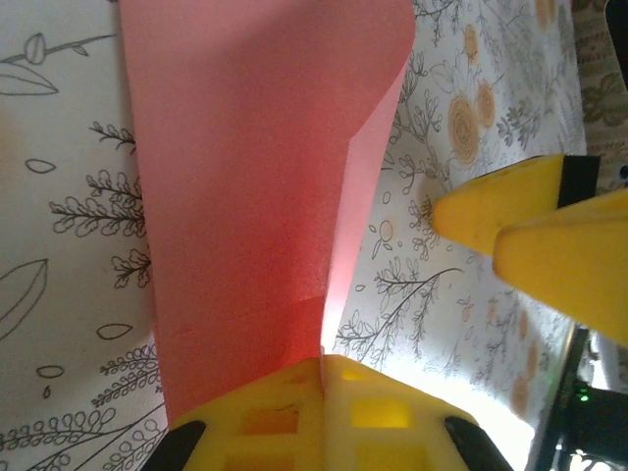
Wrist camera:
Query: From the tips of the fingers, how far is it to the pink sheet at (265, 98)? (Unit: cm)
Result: 7.7 cm
